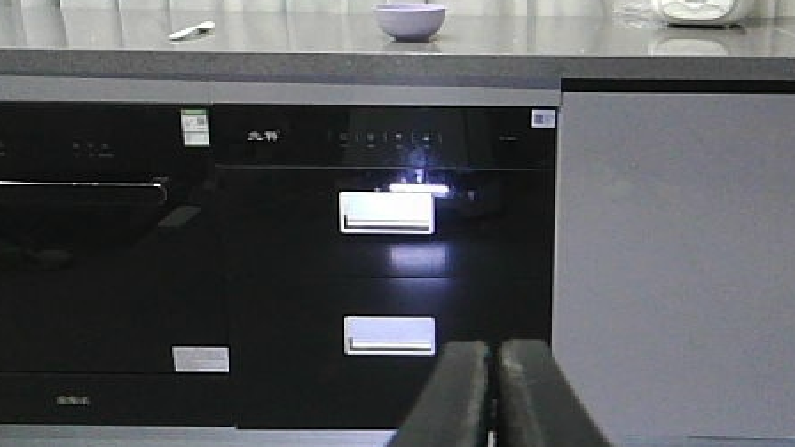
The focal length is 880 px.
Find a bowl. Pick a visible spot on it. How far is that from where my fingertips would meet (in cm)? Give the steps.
Where the fingertips would meet: pixel (499, 408), depth ≈ 12.0 cm
Bowl: pixel (405, 20), depth ≈ 153.6 cm
Forward = object depth - fingertip depth = 153.6 - 12.0 = 141.6 cm
Right of the fingertips ≈ -16.2 cm
Down from the fingertips ≈ -32.3 cm
Straight-line distance = √(forward² + right² + down²) = √(141.6² + (-16.2)² + (-32.3)²) = 146.1 cm
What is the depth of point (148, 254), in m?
1.56
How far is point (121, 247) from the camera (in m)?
1.56
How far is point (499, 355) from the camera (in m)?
0.11
